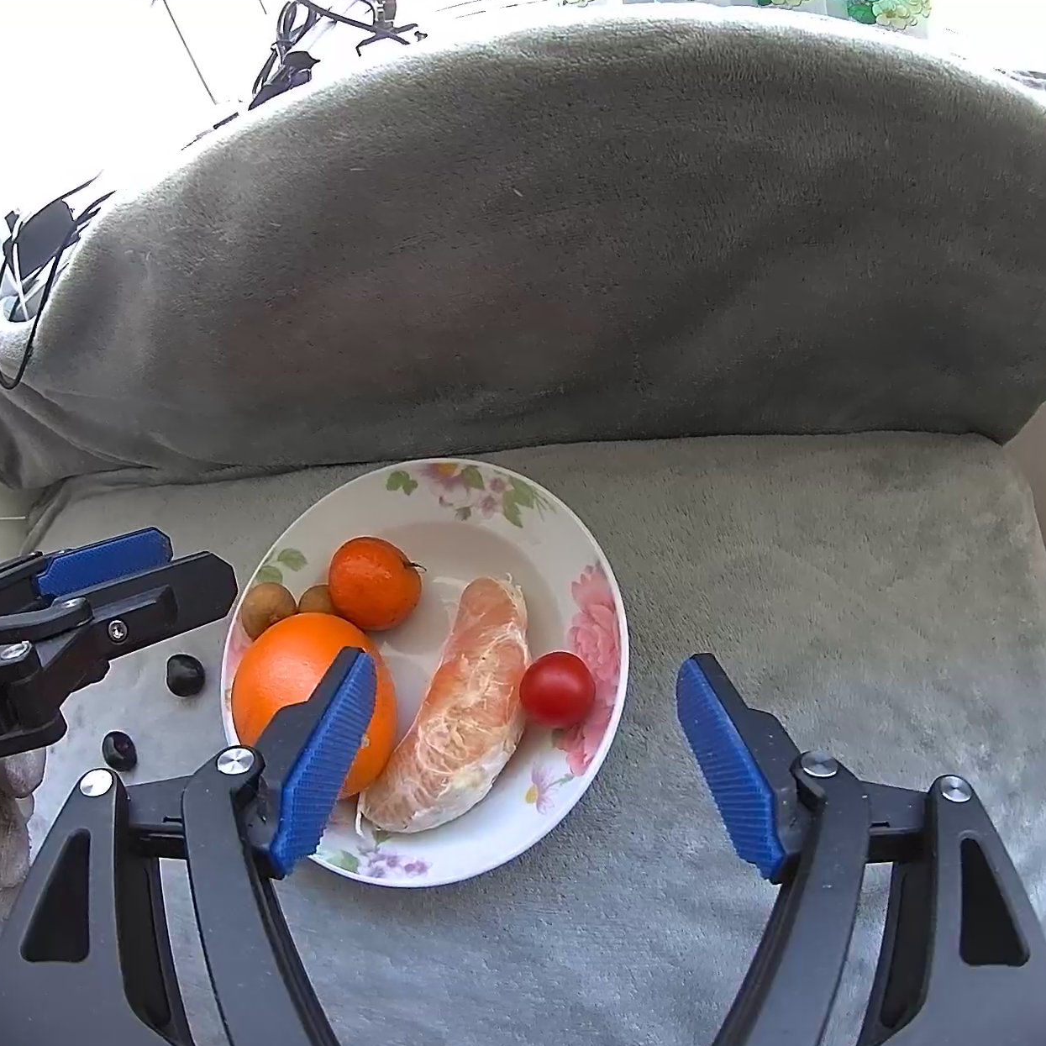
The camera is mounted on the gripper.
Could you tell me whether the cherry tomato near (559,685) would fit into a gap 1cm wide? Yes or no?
no

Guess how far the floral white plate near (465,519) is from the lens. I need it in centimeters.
22.9cm

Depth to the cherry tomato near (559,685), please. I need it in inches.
6.4in

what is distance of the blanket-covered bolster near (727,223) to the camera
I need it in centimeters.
14.4cm

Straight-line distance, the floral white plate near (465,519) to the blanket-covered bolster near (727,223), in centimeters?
16.1cm

